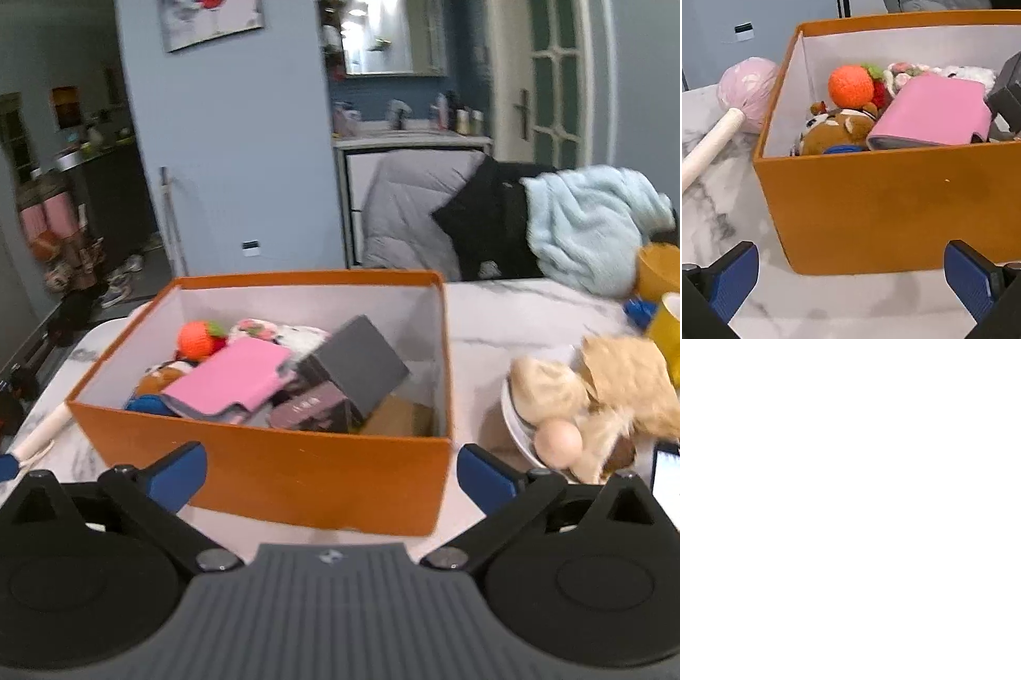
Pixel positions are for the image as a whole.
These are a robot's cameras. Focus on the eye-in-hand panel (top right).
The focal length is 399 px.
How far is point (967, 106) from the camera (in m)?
0.291
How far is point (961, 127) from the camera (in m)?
0.267
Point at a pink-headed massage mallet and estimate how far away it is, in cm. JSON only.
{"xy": [683, 181], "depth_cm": 34.8}
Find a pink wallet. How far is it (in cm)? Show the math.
Position in the image: (931, 111)
Opposite edges: (884, 111), (988, 106)
Size in pixels = √((988 − 884)² + (111 − 106)²) = 104 px
True size ≈ 8.0 cm
Depth = focal length × true size ÷ size in pixels = 399 × 8.0 ÷ 104 = 30.7 cm
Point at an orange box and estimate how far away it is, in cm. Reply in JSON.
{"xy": [961, 202], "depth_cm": 23.3}
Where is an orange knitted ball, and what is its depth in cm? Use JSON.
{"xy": [851, 84], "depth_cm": 33.6}
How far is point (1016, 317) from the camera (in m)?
0.073
